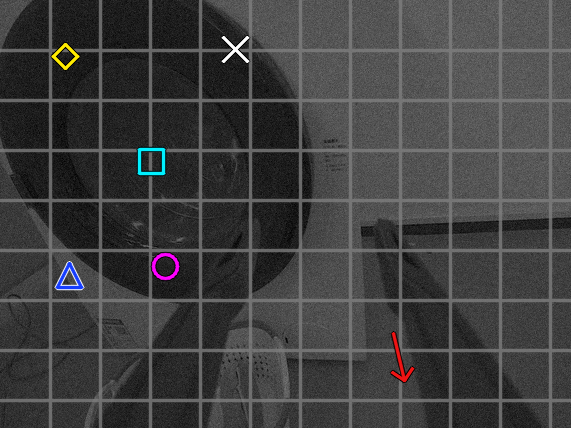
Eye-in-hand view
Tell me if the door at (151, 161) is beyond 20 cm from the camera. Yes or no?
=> Yes.
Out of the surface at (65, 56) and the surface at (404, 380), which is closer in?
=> I'd say the surface at (65, 56).
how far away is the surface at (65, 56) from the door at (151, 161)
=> 17.9 cm or so.
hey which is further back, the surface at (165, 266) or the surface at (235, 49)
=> It's the surface at (165, 266).
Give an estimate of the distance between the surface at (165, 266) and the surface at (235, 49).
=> About 37.4 cm, straight-line.
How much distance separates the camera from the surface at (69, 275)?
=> That's 63.2 cm.
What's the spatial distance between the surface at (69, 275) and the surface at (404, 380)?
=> Roughly 71.9 cm.
